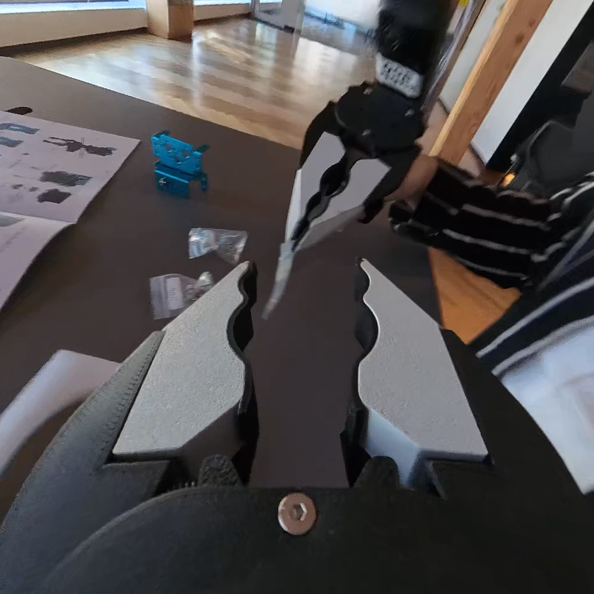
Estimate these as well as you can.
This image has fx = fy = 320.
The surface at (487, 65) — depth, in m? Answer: 1.836 m
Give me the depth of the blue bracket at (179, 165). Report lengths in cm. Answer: 37.7 cm
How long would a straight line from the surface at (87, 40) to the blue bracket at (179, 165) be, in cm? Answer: 541.5 cm
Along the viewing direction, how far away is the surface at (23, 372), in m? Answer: 0.216 m
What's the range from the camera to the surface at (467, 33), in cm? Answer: 423.3 cm
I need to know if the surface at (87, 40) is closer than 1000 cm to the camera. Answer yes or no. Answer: yes
